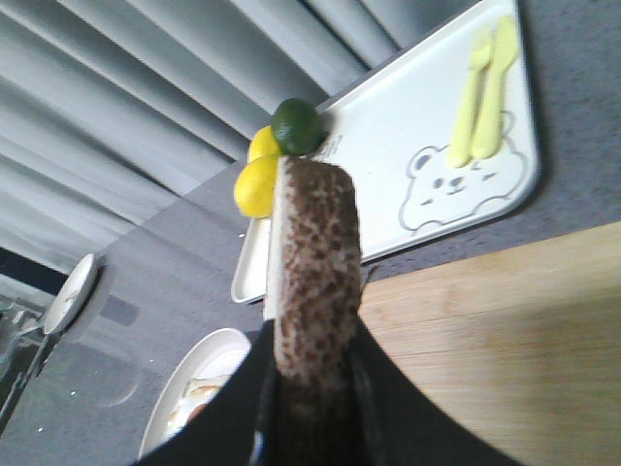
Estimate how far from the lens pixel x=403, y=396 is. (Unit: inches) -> 3.1 in
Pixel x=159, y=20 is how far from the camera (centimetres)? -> 63.3 cm
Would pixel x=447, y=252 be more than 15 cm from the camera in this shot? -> yes
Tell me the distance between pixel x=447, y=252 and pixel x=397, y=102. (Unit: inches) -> 9.1 in
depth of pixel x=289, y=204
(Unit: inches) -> 3.8 in
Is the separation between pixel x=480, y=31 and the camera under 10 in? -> no
